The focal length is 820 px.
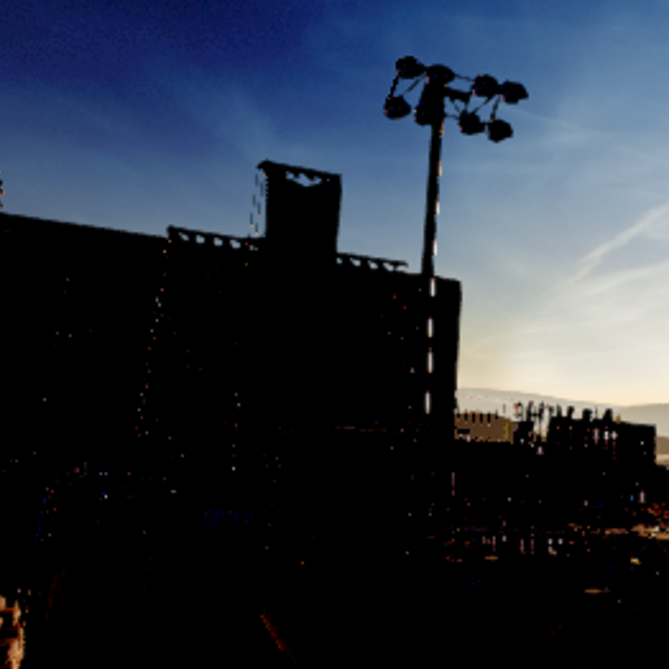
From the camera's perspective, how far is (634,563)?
1175cm

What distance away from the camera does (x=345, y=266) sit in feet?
140

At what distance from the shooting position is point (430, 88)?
15.9m

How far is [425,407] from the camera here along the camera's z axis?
1581 centimetres

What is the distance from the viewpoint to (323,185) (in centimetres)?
4059

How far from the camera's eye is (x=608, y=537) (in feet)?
51.5

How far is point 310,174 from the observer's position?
41.7 meters

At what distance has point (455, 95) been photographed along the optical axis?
16.1m
